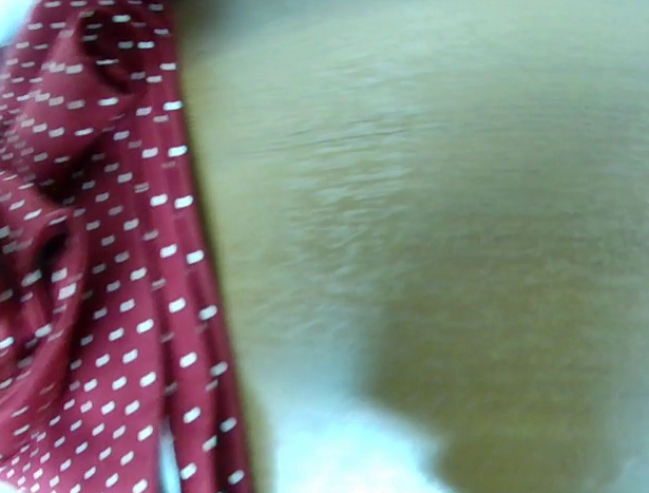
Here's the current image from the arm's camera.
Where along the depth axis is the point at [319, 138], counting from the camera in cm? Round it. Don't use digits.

Eleven centimetres

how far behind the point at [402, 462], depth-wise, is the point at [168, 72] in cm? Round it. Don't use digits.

Four centimetres

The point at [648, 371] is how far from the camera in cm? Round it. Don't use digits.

Seven centimetres

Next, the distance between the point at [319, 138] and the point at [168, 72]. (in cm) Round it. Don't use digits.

Six centimetres

